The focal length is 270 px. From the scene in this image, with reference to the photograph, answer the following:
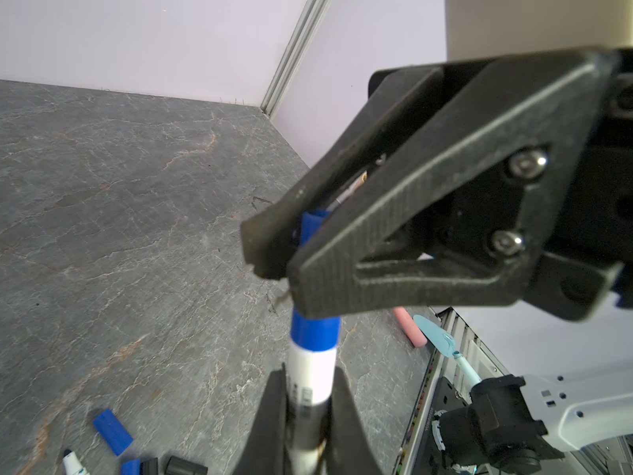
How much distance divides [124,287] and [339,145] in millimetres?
310

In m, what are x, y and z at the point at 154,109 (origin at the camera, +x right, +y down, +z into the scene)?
(-0.305, -0.225, 0.478)

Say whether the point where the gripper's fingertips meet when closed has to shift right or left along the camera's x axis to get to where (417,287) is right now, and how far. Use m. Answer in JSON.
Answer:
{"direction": "right", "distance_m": 0.033}

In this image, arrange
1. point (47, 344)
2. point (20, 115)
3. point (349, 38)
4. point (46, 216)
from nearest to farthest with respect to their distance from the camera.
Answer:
point (47, 344), point (46, 216), point (20, 115), point (349, 38)

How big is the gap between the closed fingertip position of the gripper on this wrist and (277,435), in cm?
3.7

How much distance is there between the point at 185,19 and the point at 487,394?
736mm

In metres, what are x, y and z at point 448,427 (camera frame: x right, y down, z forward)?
(0.185, 0.250, 0.393)

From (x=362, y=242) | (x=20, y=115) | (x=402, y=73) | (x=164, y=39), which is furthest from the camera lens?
(x=164, y=39)

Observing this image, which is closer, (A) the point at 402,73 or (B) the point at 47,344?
(A) the point at 402,73

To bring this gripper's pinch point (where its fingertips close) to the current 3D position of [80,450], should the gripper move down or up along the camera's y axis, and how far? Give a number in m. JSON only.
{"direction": "down", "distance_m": 0.107}

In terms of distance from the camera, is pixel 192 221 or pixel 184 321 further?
pixel 192 221

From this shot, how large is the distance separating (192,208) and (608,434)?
546 millimetres

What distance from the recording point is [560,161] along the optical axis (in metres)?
0.068

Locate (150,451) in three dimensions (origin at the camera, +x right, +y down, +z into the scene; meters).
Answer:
(-0.144, 0.174, 0.225)

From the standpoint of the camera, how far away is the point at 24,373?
0.205 m

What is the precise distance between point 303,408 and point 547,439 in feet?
1.282

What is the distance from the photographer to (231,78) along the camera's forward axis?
24.80 inches

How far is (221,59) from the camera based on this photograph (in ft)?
1.885

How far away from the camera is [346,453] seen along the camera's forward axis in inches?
2.25

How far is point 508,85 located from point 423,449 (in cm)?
45.7

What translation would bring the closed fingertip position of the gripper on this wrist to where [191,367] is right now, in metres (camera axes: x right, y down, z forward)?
(-0.127, 0.080, 0.184)

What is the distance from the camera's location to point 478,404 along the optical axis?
0.367 m

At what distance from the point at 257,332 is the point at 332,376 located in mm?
295

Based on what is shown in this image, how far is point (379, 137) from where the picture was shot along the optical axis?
0.261 ft

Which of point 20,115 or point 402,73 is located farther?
point 20,115

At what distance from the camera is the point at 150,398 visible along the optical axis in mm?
244

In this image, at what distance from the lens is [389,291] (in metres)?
0.069
